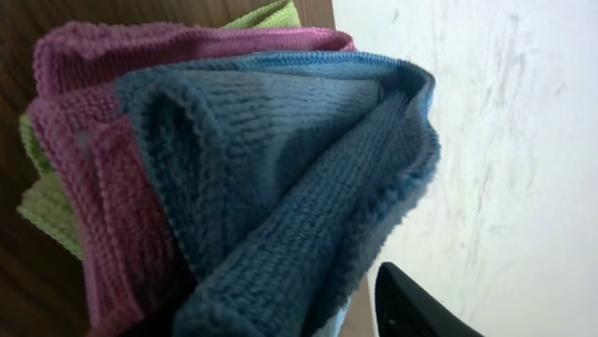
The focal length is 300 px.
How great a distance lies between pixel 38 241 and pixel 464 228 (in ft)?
1.377

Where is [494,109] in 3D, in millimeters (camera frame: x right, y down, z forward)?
(190, -58, 297)

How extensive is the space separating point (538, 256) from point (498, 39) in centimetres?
27.1

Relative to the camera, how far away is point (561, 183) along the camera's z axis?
1.018 feet

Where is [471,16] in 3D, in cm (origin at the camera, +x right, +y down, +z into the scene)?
(14.8, -13.3, 26.1)

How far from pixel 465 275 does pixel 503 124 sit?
0.242 m

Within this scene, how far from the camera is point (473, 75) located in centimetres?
28.7

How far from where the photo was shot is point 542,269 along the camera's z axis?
14.89 inches

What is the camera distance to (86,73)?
91mm

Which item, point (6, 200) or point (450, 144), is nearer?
point (6, 200)

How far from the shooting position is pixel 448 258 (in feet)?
1.414

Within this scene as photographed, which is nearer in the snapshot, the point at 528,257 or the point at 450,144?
the point at 450,144

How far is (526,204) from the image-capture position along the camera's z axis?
338 mm

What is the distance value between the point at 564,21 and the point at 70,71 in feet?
1.081

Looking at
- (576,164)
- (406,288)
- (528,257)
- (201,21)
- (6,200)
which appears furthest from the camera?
(528,257)

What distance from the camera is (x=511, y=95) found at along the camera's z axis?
284mm

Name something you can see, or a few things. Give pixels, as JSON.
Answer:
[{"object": "cloth", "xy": [299, 187]}]

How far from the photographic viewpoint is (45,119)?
3.18 inches
